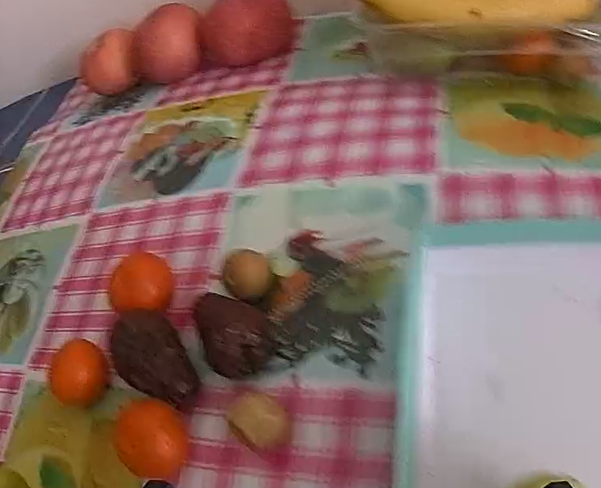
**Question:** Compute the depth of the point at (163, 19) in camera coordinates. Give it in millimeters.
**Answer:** About 414 mm from the camera.

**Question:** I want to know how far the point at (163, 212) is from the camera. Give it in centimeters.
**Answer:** 32.2 cm.

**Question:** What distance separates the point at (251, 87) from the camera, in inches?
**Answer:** 15.6 in, roughly.

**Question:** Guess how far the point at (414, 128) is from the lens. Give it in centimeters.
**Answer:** Somewhere near 29.8 cm.

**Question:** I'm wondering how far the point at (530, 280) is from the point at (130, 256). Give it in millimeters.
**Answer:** Close to 204 mm.

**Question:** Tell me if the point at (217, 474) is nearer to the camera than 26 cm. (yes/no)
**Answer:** Yes

